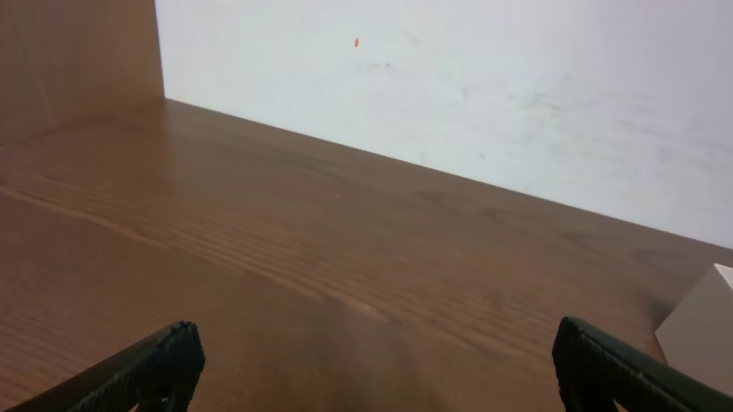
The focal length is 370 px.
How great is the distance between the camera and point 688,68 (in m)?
0.482

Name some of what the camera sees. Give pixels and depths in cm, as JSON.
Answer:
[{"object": "white wall", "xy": [458, 80], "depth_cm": 55.8}, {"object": "container", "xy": [699, 333], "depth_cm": 30.5}]

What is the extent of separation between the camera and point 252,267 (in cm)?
35.1

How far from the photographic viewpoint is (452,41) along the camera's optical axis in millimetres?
536

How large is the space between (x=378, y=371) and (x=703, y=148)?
22.22 inches

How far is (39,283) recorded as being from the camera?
0.292 meters

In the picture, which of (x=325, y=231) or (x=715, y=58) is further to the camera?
(x=715, y=58)

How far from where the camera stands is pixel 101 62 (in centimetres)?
56.3

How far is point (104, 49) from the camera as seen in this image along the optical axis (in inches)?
22.20

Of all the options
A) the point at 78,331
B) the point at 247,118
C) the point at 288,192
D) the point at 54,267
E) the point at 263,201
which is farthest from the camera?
the point at 247,118

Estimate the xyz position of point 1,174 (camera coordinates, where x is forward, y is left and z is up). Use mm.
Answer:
(404, 403, 35)

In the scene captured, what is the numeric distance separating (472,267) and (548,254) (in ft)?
0.392

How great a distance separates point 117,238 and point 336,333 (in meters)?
0.230

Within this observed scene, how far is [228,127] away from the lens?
0.624m

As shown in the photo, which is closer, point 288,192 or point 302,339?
point 302,339

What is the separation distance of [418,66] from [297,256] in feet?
1.166

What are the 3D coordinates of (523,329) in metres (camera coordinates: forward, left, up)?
(0.346, -0.144, -0.114)

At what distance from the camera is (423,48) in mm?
551
